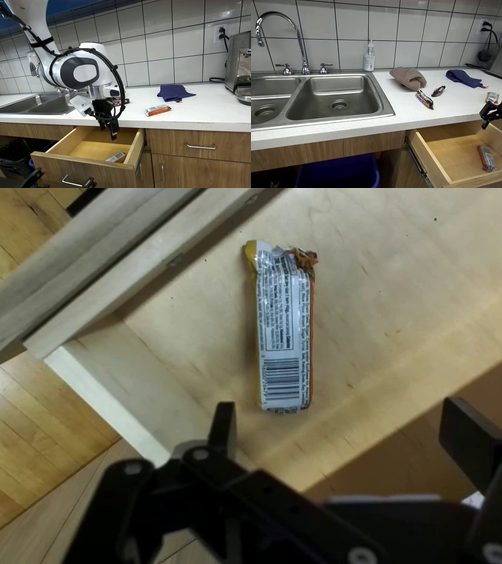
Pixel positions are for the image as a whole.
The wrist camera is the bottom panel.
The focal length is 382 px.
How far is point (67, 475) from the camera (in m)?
1.108
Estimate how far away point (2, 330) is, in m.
0.167
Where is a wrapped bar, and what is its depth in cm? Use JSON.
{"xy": [284, 329], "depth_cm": 26.0}
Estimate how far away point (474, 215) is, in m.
0.268
